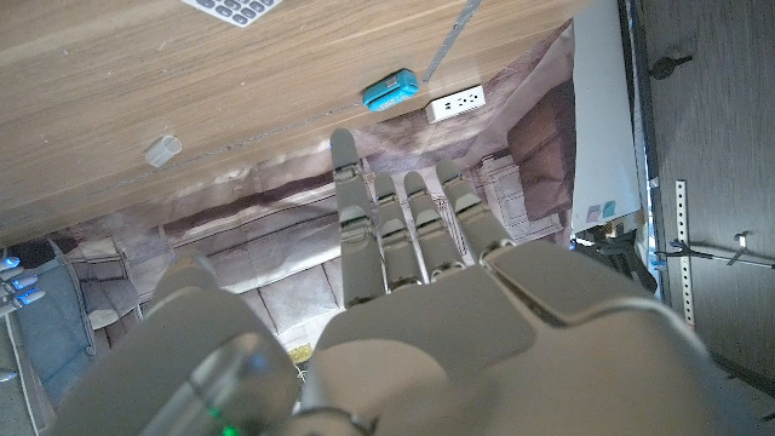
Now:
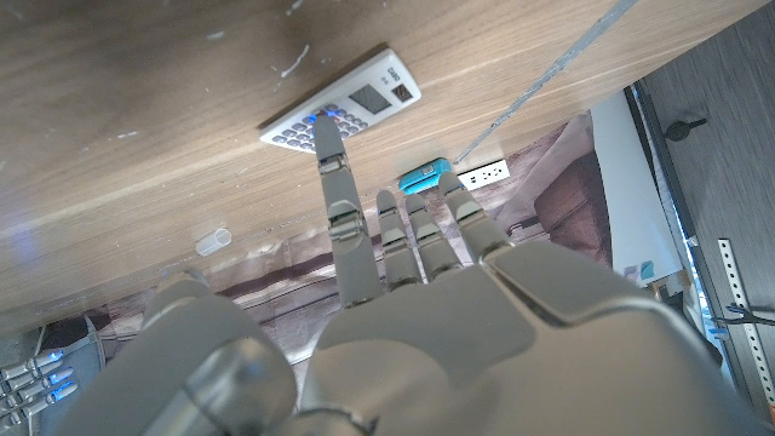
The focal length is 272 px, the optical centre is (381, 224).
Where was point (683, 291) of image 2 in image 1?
[637, 229]
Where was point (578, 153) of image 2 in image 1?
[555, 81]
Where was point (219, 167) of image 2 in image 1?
[129, 34]
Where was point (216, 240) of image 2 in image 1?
[165, 148]
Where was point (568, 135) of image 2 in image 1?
[548, 61]
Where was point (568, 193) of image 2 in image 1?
[541, 124]
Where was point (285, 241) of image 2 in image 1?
[254, 167]
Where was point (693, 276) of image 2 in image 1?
[648, 215]
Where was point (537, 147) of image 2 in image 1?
[516, 73]
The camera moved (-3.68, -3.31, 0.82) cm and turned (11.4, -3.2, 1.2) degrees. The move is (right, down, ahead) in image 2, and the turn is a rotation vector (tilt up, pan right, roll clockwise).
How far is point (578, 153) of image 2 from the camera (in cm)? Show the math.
Match in image 1: (555, 81)
Lens distortion: small, but non-square pixels can throw off triangulation
Estimated depth: about 71.5 cm
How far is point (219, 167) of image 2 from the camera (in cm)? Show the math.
Match in image 1: (129, 34)
Lens distortion: small, but non-square pixels can throw off triangulation
Estimated depth: about 18.6 cm
